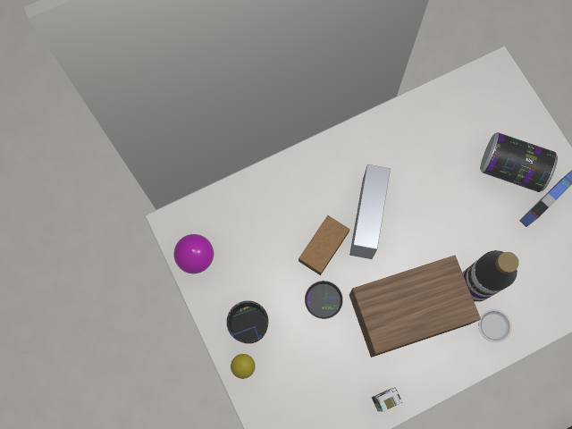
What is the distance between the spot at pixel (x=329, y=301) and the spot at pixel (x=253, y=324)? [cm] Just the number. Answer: 13.3
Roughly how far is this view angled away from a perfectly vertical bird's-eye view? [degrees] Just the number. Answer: 16
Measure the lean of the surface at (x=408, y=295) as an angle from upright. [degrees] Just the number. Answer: 90
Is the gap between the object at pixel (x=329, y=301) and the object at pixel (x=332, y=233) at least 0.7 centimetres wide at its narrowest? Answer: Yes
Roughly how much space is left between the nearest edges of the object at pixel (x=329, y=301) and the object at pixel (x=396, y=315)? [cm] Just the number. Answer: 1.2
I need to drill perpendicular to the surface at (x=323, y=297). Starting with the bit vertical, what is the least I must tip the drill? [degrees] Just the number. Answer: 0
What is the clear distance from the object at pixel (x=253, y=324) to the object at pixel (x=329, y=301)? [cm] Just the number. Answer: 6.7
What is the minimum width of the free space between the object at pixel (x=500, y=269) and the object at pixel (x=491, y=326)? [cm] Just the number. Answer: 1.8
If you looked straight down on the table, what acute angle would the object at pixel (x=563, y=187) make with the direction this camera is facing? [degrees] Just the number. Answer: 48
